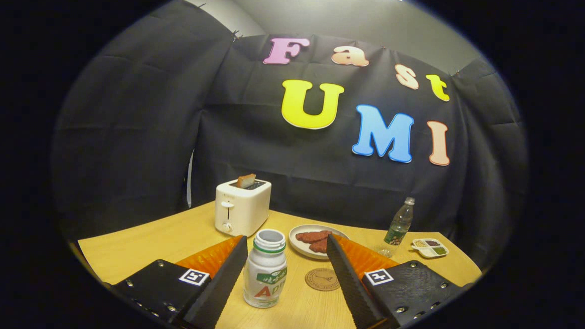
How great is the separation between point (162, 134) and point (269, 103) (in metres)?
0.551

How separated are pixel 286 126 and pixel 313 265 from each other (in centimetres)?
65.4

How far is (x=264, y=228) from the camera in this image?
0.500m

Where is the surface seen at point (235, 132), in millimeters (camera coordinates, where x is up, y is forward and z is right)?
(187, 784, -286)

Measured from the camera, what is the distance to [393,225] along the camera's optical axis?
0.359m

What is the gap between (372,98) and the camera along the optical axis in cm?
72.7

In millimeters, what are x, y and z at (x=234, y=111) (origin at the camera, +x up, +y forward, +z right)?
(323, 782, -300)

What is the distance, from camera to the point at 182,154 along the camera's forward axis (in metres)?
0.717

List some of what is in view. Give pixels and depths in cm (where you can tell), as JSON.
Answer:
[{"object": "wooden table", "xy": [136, 246]}, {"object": "round brown coaster", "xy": [322, 280], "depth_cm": 25.0}, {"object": "white toaster", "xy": [242, 206], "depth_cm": 39.0}, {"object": "small divided dish", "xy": [430, 246]}, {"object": "plate", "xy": [301, 231], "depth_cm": 50.9}, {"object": "small white bottle", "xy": [265, 269]}]

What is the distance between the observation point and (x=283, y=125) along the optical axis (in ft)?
2.488

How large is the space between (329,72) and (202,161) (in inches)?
34.75

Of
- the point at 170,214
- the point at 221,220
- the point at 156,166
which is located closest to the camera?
the point at 221,220

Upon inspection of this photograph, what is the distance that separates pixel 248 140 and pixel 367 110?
62.1 cm

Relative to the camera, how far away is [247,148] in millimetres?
774

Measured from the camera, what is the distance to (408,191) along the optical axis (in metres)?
0.687

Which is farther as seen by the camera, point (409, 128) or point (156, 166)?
point (409, 128)

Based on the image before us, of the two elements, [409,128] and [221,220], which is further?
[409,128]

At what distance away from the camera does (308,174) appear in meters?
0.740
